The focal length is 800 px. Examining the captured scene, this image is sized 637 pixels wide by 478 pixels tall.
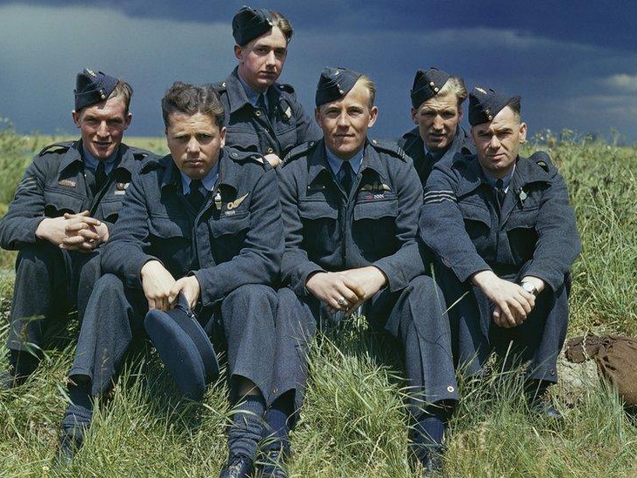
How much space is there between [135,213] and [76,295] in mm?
585

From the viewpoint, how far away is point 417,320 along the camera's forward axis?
3637mm

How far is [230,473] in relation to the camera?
10.5 feet

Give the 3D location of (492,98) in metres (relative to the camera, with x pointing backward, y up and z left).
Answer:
(-3.89, 0.67, -0.84)

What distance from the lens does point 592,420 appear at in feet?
12.2

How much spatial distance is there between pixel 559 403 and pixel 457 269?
106 cm

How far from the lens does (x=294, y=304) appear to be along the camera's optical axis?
3713 millimetres

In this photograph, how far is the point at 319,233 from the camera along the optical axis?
402 cm

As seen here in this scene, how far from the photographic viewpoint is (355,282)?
3.66m

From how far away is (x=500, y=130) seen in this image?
3878 mm

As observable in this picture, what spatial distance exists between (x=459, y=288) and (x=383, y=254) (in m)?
0.44

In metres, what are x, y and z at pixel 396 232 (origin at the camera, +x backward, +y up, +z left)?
(-4.03, 0.03, -0.39)

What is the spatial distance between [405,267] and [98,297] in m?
1.42

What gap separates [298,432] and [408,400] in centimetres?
52

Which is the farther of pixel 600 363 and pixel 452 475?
pixel 600 363

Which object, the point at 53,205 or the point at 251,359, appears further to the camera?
the point at 53,205

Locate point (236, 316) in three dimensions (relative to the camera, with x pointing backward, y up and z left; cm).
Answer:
(-358, -35, 37)

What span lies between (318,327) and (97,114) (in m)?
1.60

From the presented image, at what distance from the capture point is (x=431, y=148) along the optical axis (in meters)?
4.86

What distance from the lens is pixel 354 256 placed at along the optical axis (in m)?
3.99

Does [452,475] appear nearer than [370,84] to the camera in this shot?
Yes
